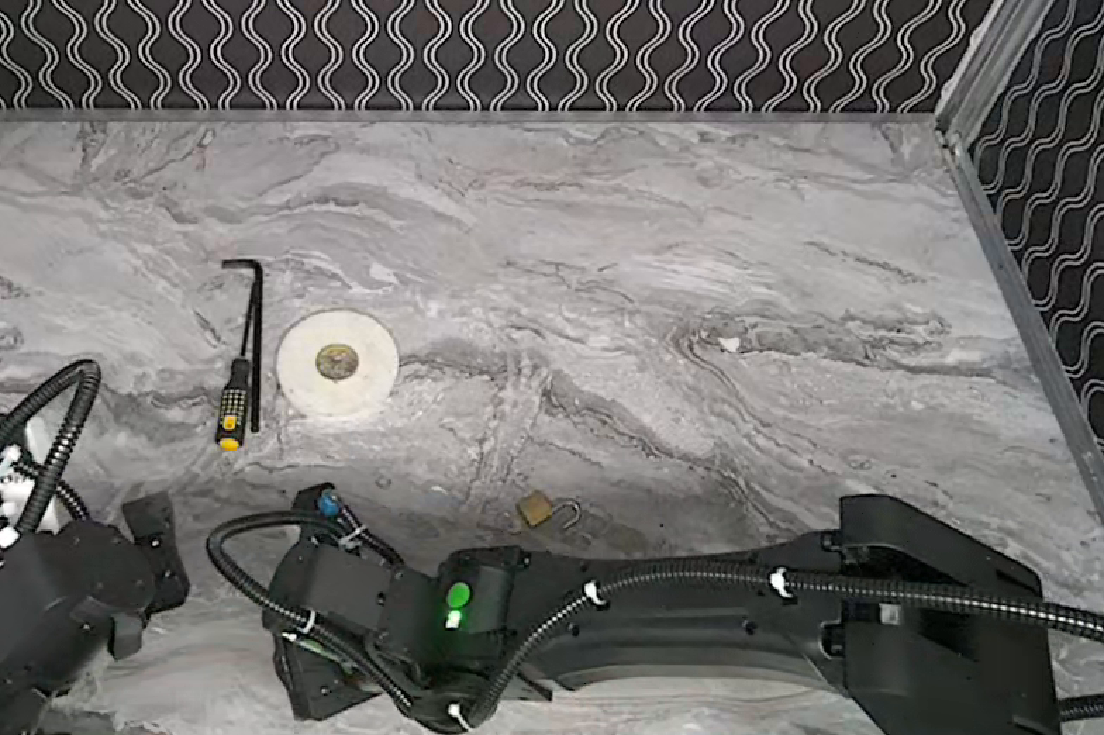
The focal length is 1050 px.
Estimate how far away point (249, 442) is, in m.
0.96
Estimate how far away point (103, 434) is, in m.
0.97
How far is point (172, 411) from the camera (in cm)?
98.7
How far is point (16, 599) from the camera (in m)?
0.48
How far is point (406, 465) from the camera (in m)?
0.95
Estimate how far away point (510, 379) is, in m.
1.01
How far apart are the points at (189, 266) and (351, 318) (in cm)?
18.5
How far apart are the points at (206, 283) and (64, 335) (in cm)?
14.8
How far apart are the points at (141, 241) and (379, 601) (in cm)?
59.9
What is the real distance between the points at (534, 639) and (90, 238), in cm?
73.1
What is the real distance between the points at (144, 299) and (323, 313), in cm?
18.4
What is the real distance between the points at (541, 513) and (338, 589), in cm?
35.2
